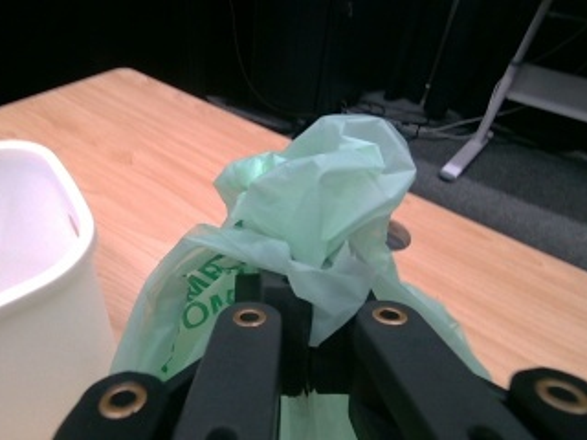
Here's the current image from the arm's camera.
1. Any idea how far the surface at (294, 121) is from the surface at (433, 24) (meters)?
Straight line: 0.81 metres.
2. Determine the distance from the surface at (182, 134) to the surface at (281, 110). Measure in meters.
The distance is about 1.28 metres.
3. What is the distance between the camera and the surface at (294, 121) (meters)?
1.79 metres, roughly.
